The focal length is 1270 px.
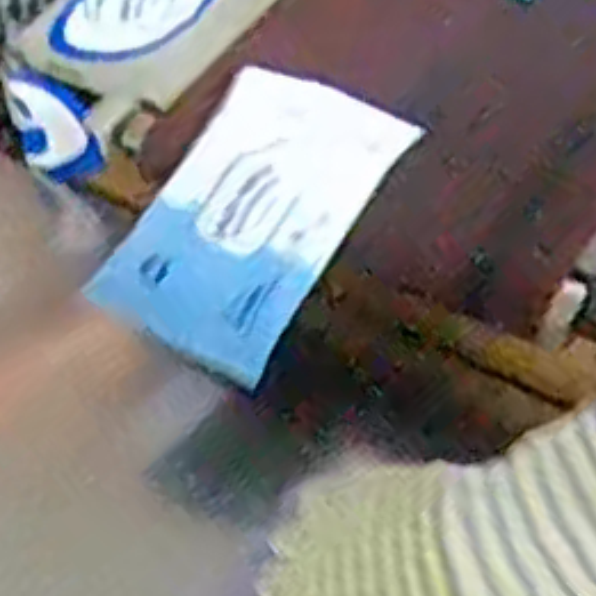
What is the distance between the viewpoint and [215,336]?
527mm

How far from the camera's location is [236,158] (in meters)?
0.557

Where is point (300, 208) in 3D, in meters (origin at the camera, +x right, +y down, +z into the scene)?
(0.001, -0.037, 0.541)

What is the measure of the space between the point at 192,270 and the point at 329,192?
6.6 cm

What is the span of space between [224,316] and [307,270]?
39 mm

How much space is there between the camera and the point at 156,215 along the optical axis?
1.815ft

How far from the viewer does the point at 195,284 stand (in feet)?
1.761

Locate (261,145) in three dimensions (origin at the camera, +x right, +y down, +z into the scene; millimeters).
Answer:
(-15, -66, 564)

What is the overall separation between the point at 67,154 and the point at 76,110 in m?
0.044

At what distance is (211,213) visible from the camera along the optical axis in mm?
550

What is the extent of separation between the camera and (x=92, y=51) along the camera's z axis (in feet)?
2.146

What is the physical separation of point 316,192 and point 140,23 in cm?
18.1

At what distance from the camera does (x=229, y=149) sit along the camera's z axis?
0.568 metres

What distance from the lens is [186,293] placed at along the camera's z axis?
535mm

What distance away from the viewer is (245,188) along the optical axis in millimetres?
550

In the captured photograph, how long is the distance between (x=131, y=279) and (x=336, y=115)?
0.385 feet

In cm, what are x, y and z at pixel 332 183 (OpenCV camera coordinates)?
(1.5, -4.8, 54.4)
